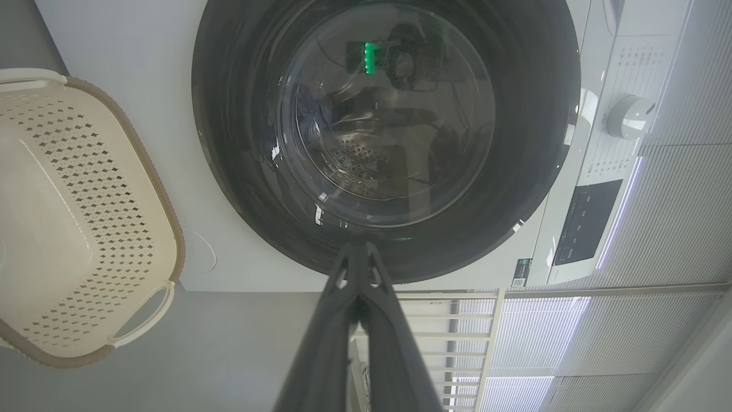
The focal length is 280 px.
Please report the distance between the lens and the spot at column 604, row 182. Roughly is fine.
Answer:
~40 centimetres
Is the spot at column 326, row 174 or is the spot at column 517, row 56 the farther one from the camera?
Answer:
the spot at column 326, row 174
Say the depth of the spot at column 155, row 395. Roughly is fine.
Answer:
~52 centimetres
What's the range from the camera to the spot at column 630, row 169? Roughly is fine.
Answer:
~40 centimetres
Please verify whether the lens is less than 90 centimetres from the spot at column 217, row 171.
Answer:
yes
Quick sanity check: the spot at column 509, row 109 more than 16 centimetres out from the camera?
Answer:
yes
